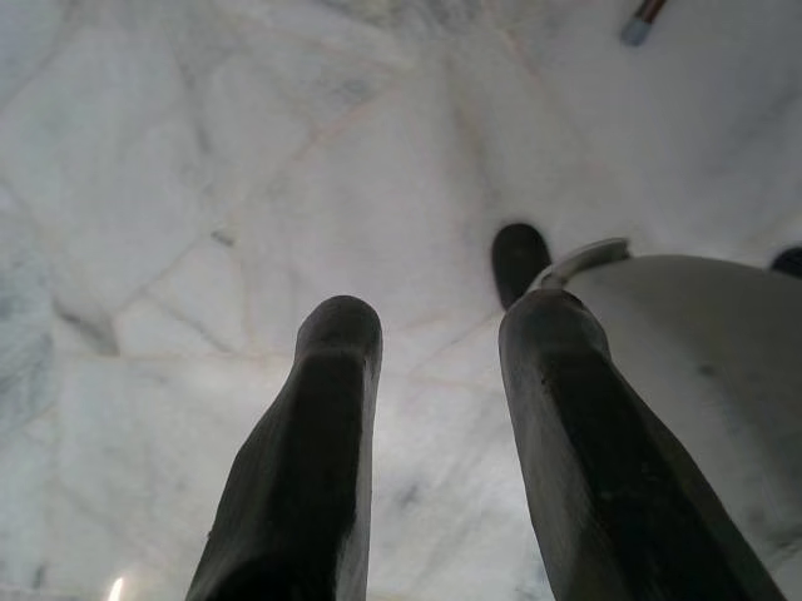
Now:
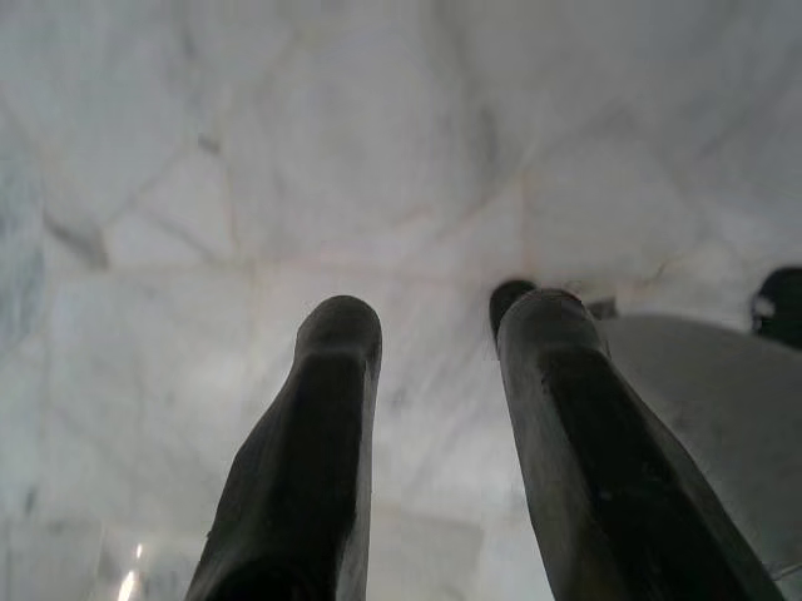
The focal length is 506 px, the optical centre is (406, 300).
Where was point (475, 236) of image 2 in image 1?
[490, 341]
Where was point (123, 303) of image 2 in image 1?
[133, 390]
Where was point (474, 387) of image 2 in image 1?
[485, 486]
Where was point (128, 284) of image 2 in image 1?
[139, 372]
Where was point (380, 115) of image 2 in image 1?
[397, 219]
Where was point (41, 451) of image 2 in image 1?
[49, 529]
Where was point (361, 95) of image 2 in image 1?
[378, 198]
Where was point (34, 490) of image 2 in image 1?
[43, 566]
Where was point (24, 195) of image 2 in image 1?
[32, 278]
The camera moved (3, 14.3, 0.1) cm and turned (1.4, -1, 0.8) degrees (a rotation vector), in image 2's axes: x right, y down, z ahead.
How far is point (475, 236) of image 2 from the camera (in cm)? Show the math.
Same point in image 1: (490, 341)
Lens distortion: small
With the camera's turn undone = (490, 341) rotated by (-1.4, 1, -0.8) degrees = (500, 352)
Shift in y = 352 - 236 = 116 px
Pixels from centre = 352 - 300 = 52 px
Depth = (focal length * move down - pixels from centre * move ahead) / shift = (506 * 14.3 - 52 * 0.1) / 116 = (7235.8 - 5.2) / 116 = 7230.6 / 116 = 62.3 cm
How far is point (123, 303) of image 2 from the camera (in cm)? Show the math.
Same point in image 1: (133, 390)
Lens distortion: small
With the camera's turn undone = (133, 390) rotated by (-1.4, 1, -0.8) degrees = (144, 406)
Shift in y = 406 - 303 = 103 px
Pixels from centre = 406 - 300 = 106 px
Depth = (focal length * move down - pixels from centre * move ahead) / shift = (506 * 14.3 - 106 * 0.1) / 103 = (7235.8 - 10.6) / 103 = 7225.2 / 103 = 70.1 cm
